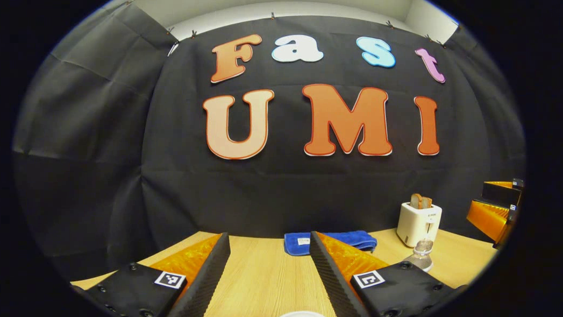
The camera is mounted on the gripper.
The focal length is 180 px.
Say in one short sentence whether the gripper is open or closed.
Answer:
The gripper is open.
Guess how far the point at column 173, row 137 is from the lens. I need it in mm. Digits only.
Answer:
673
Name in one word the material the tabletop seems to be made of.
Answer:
Wood
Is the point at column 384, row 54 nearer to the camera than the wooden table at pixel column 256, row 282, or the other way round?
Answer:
wooden table at pixel column 256, row 282
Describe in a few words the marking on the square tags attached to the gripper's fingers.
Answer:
Black-and-white coded pattern
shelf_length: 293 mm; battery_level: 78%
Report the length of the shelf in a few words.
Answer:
293 mm
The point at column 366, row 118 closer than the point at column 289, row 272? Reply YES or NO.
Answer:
NO
